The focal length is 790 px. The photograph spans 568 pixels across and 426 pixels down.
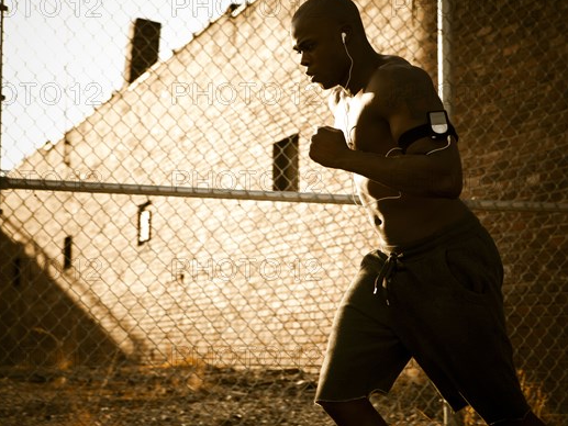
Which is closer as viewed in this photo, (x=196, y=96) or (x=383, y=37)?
(x=383, y=37)

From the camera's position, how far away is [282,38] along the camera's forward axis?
38.0 ft

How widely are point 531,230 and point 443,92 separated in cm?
341

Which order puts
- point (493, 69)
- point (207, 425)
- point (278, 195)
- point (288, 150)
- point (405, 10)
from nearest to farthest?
point (278, 195) → point (207, 425) → point (493, 69) → point (405, 10) → point (288, 150)

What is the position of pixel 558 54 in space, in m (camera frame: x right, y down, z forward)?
(2.38, -1.37, 6.84)

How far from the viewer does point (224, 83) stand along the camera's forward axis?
12890mm

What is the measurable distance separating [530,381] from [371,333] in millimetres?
4626

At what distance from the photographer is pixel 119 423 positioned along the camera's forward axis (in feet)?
18.9

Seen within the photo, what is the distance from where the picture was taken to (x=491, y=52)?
7.51 meters

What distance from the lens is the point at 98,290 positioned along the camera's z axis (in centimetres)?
1663

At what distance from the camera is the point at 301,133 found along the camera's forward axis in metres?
11.0

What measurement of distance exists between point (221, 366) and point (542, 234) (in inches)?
243

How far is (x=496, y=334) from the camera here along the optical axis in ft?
8.17

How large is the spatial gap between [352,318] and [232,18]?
429 inches

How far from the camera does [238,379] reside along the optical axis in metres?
9.00

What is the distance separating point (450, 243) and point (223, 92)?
11157 millimetres

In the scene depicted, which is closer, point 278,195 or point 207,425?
point 278,195

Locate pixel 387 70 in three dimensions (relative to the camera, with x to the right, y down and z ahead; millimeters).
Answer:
(326, -449, 2492)

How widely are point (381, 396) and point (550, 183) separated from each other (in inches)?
92.4

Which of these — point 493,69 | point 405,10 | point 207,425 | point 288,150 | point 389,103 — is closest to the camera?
point 389,103

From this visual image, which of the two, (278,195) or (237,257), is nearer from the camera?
(278,195)

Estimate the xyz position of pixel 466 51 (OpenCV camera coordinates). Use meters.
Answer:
(1.78, -1.58, 7.72)

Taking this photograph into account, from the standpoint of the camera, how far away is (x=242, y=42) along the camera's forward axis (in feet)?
41.5
